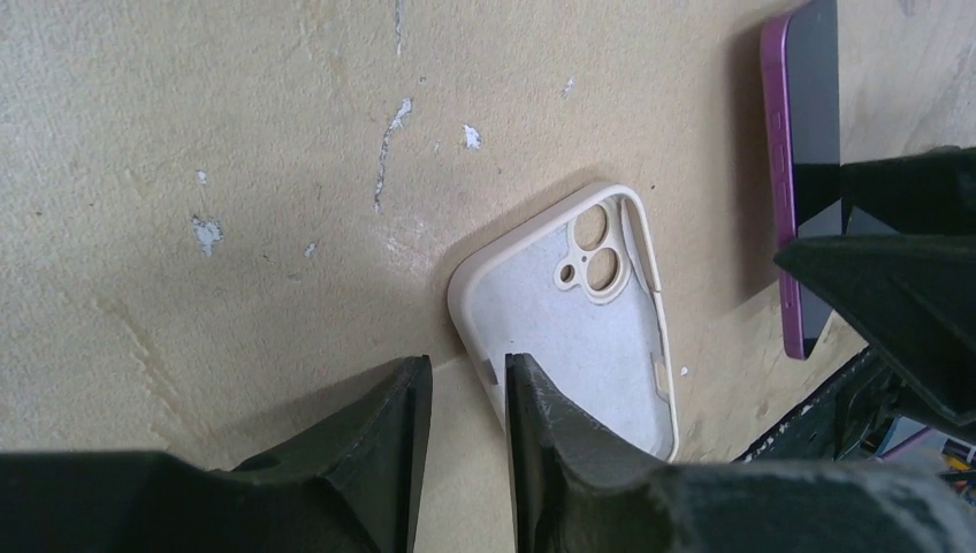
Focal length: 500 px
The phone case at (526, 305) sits 3 cm from the gripper's fingertips.
